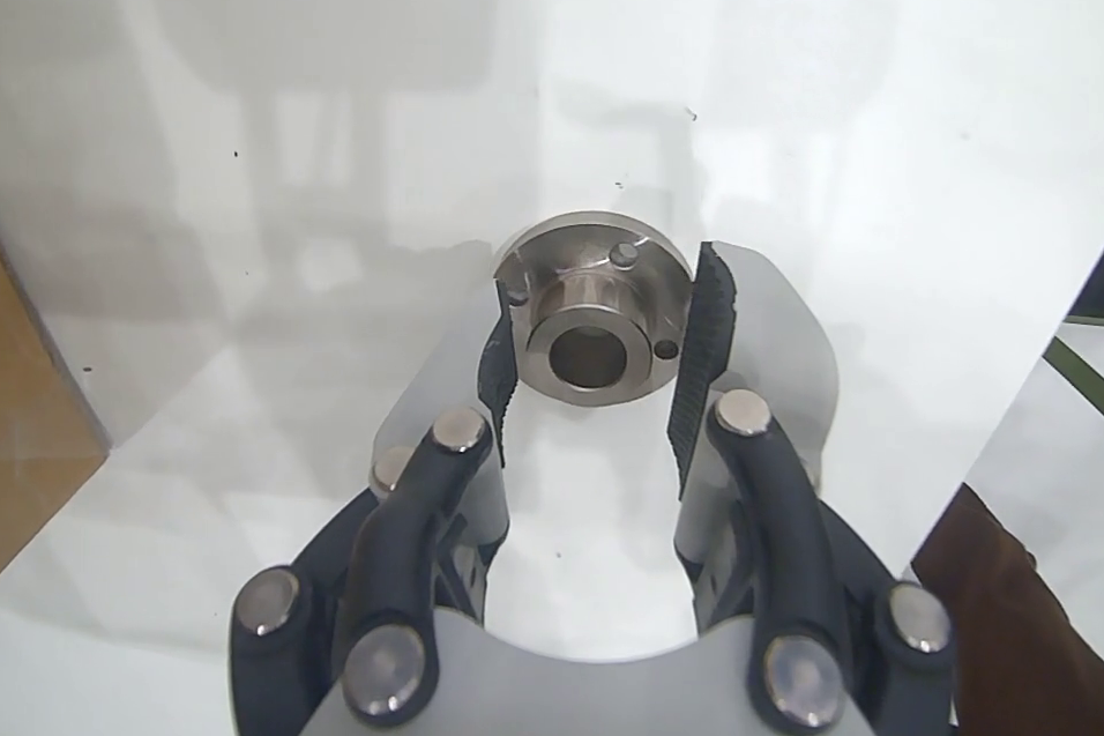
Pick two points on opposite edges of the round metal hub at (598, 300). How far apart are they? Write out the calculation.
True size ≈ 4.6 cm
Edges: (577, 213), (623, 401)
Size in the image = √((623 - 577)² + (401 - 213)²) = 194 px
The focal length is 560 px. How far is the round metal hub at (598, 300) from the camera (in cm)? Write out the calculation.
Distance = focal length × true size / size in the image = 560 × 4.6 / 194 = 13.3 cm
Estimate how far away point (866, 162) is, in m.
0.125
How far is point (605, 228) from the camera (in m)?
0.130
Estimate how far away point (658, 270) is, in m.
0.132
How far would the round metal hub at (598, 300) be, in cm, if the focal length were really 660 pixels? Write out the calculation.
Distance = focal length × true size / size in the image = 660 × 4.6 / 194 = 15.6 cm
